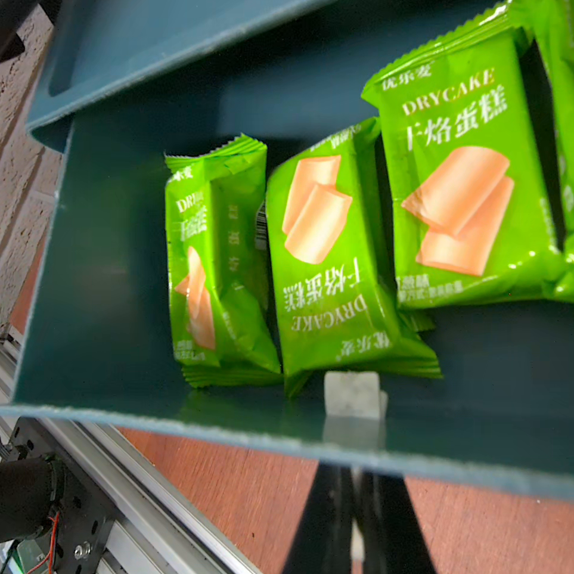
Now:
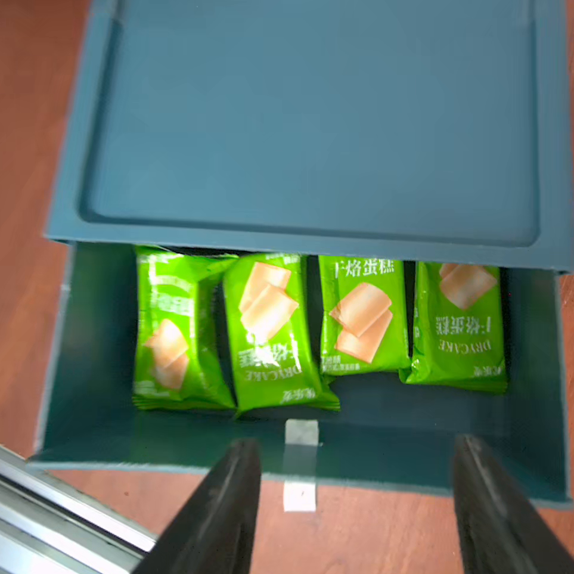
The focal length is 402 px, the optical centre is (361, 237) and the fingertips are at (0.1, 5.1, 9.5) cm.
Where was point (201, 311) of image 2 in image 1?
[228, 233]
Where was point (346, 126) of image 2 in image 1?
out of view
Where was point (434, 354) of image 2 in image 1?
out of view
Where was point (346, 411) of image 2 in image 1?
[456, 382]
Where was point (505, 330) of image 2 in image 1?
out of view
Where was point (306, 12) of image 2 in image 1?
out of view
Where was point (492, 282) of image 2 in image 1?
out of view
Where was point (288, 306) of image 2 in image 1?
[341, 208]
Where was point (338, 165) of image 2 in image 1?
out of view
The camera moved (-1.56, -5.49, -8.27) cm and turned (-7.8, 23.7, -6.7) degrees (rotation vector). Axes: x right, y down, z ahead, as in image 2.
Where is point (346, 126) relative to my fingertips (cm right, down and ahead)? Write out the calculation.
Same point in image 1: out of view, so can't triangulate
Estimated depth: about 15.0 cm
Right of the camera: about -0.6 cm
Down from the camera: about -3.9 cm
From the fingertips = (right, down, depth) - fingertips = (-0.6, -3.9, 15.0) - (0.1, 5.1, 9.5) = (-0.7, -9.0, 5.5) cm
Would closing now pinch that exact spot? no
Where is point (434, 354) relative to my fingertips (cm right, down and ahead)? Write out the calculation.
Same point in image 1: out of view, so can't triangulate
Estimated depth: about 17.3 cm
Right of the camera: about 3.1 cm
Down from the camera: about 4.7 cm
From the fingertips = (right, down, depth) - fingertips = (3.1, 4.7, 17.3) - (0.1, 5.1, 9.5) = (3.0, -0.4, 7.8) cm
Would closing now pinch that exact spot? no
